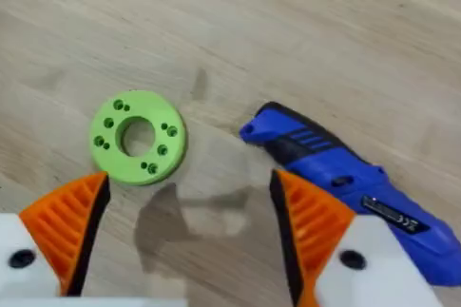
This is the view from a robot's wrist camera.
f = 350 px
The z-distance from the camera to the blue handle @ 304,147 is 283 mm.
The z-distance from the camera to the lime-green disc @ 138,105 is 321 mm.
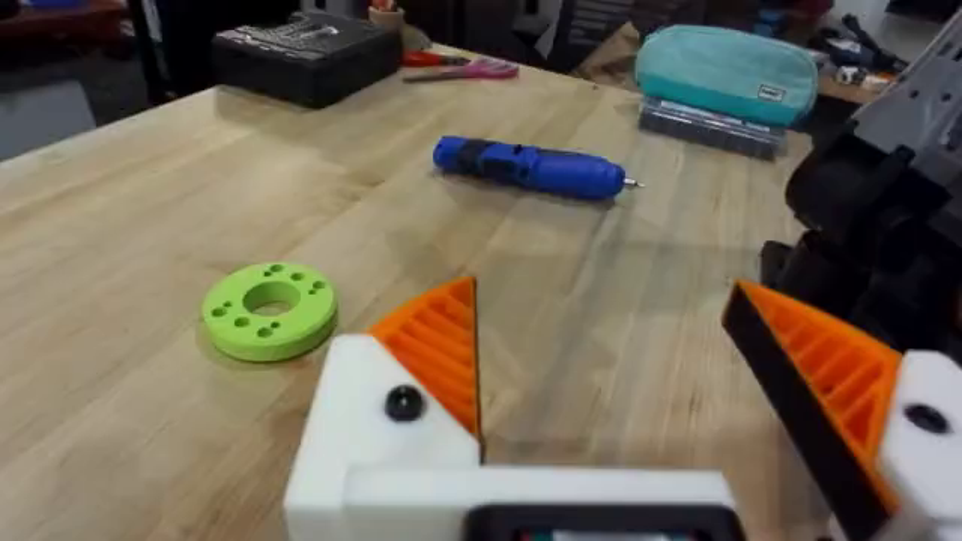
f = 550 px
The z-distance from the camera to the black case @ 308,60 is 671 mm.
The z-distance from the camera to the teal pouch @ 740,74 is 725 mm.
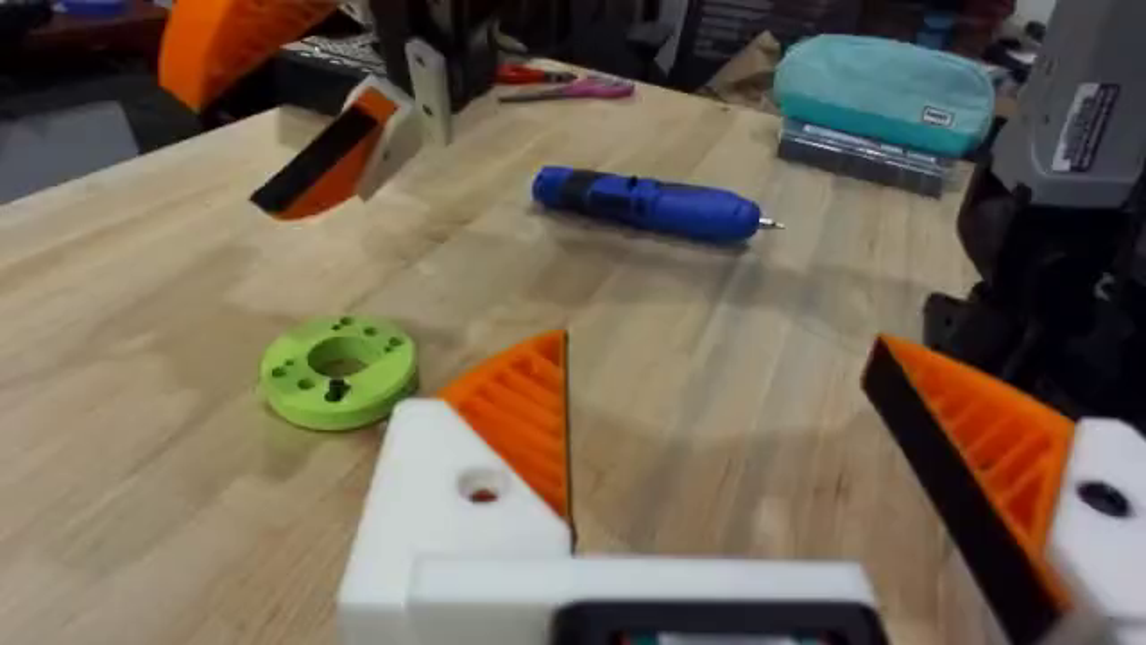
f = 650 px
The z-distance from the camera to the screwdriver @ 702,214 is 564 mm.
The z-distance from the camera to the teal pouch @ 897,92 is 722 mm.
